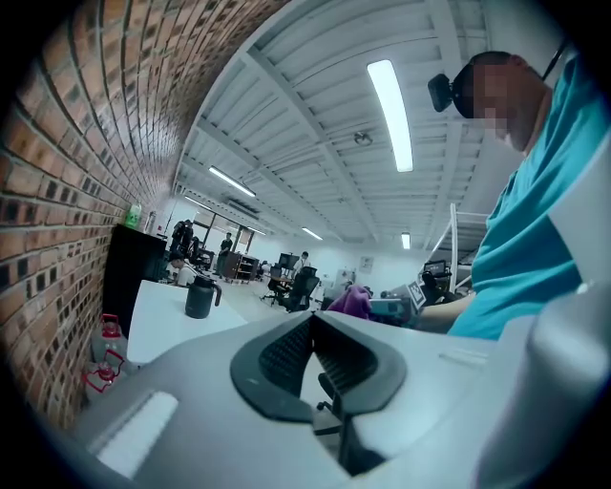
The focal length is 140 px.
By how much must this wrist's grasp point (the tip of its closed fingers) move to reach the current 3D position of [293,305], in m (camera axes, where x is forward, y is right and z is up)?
(2.207, -0.253, -0.997)

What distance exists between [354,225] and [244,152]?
363.2cm

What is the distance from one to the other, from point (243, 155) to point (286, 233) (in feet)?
10.212

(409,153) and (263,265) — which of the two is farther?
(263,265)

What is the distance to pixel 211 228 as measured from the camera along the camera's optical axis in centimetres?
438.7

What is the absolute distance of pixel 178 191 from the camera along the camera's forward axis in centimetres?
400.8

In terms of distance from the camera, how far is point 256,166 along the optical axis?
2.566 metres

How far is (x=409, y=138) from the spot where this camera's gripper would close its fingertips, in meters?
1.643

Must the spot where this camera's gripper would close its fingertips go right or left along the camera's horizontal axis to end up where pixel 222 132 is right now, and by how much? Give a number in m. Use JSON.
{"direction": "left", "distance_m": 1.473}

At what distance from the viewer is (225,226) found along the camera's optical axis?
4621mm

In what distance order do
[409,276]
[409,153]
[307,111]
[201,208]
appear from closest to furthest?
[409,153]
[307,111]
[409,276]
[201,208]

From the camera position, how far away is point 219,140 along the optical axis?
6.304 feet

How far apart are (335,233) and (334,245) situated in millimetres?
448

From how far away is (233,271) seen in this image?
4.433 m

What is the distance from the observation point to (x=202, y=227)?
4.366m

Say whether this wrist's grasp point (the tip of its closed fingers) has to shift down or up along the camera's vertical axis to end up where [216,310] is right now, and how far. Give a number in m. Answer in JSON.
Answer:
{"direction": "down", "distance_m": 0.370}

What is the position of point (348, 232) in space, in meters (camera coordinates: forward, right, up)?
(4.759, 1.378, 0.355)

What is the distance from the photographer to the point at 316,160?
7.507ft

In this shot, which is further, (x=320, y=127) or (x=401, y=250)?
(x=401, y=250)

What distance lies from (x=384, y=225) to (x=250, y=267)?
4.536 m

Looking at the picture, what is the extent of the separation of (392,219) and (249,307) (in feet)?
13.586

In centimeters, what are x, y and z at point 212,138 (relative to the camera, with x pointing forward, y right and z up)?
(186.7, -162.1, 176.8)

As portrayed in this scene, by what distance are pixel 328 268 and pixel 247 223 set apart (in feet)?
10.507

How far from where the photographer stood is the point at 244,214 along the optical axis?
15.385ft

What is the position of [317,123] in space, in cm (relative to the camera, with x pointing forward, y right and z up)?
(152.1, 11.8, 151.4)

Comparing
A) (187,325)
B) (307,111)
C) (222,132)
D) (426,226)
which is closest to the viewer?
(187,325)

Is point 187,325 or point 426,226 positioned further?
point 426,226
